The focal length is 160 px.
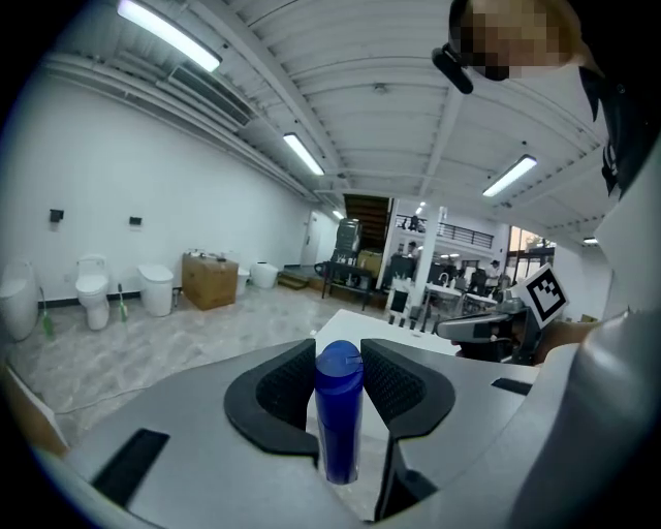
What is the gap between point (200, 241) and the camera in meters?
2.144

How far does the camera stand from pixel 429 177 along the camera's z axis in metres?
2.224

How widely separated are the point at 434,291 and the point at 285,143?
171.12 inches

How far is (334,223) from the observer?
590.1cm

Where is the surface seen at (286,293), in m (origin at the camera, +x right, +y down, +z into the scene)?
(-1.053, 0.626, 3.230)

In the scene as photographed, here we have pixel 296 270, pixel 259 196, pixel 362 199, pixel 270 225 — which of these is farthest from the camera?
pixel 296 270

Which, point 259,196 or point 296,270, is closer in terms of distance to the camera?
point 259,196

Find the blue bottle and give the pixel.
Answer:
(338,408)

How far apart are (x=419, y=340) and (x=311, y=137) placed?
10.200ft

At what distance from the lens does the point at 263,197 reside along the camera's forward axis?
3205 millimetres

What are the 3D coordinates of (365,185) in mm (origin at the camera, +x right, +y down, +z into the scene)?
(731, -1993, 3651)

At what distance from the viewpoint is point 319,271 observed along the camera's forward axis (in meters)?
4.719

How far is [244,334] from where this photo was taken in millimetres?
1550

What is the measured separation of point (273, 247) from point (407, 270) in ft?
11.152

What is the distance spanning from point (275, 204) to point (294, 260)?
1.999m

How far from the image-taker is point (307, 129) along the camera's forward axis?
1970 mm

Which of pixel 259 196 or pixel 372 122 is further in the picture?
pixel 259 196

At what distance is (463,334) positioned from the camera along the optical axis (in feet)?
0.557
